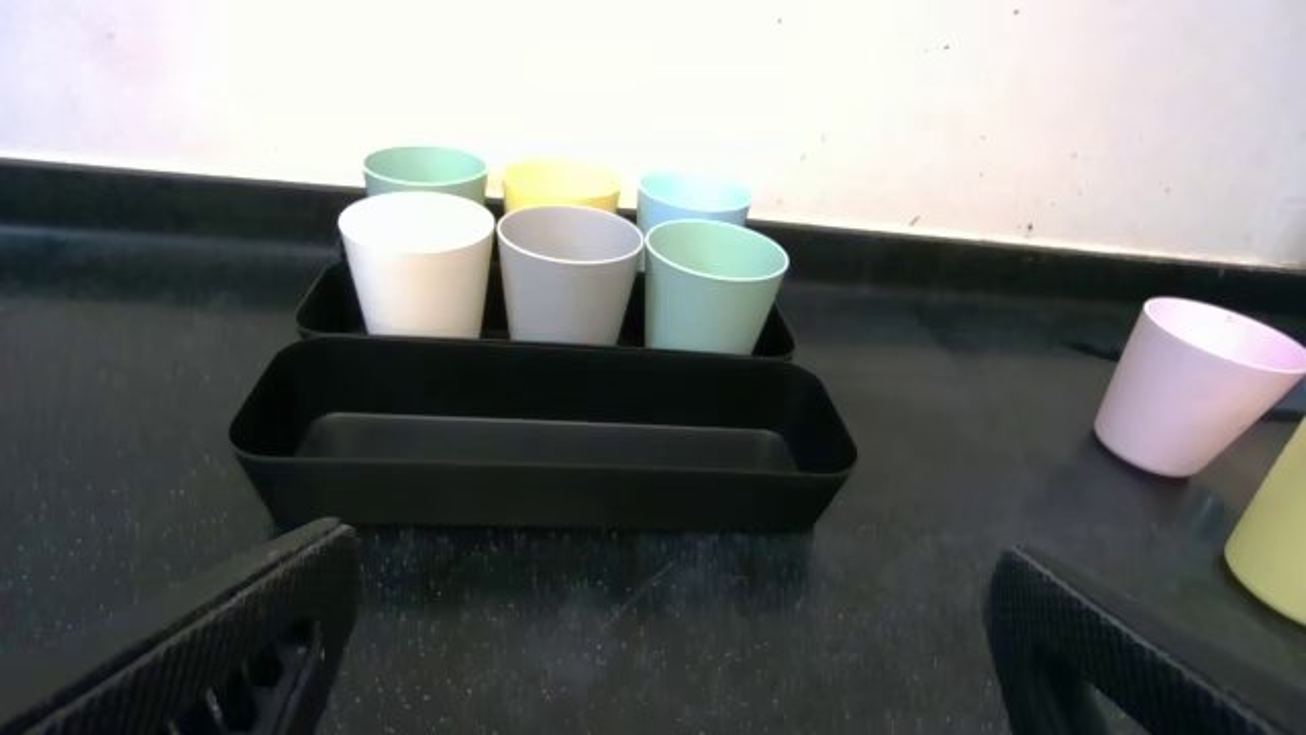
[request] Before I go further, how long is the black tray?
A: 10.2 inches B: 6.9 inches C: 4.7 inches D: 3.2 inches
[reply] A
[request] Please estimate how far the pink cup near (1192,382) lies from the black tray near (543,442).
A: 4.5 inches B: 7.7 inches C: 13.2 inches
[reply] C
